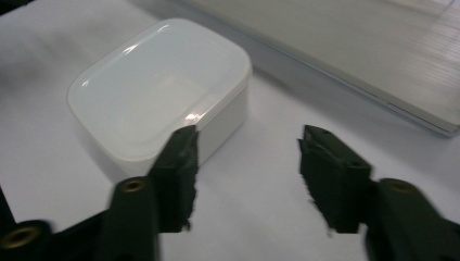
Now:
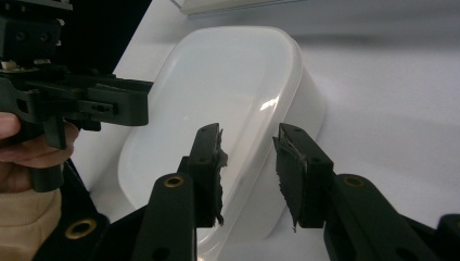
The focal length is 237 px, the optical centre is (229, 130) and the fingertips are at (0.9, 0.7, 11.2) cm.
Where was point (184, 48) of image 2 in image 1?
[166, 27]
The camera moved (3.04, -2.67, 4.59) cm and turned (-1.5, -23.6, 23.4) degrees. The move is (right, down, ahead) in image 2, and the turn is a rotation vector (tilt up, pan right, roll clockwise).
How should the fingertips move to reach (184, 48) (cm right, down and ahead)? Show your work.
In image 1: (166, 27)
Lens distortion: small
With the camera's turn undone = (166, 27) rotated by (1.5, 23.6, -23.4) degrees = (227, 38)
Parallax in x = 227 - 184 = 43 px
Pixels from centre = 227 - 229 = -2 px
Depth = (focal length * move right - pixels from centre * move ahead) / parallax = (237 * 3.04 - (-2) * 4.59) / 43 = (720.48 - (-9.18)) / 43 = 729.66 / 43 = 17.0 cm
Right of the camera = (x - centre x) * depth / focal length = (184 - 229) * 17.0 / 237 = -3.2 cm
Down from the camera = (y - centre y) * depth / focal length = (48 - 130) * 17.0 / 237 = -5.9 cm
Offset = (right, down, depth) - fingertips = (-3.2, -5.9, 17.0) - (0.9, 0.7, 11.2) = (-4.1, -6.6, 5.8) cm
Would the fingertips close on that exact spot? no
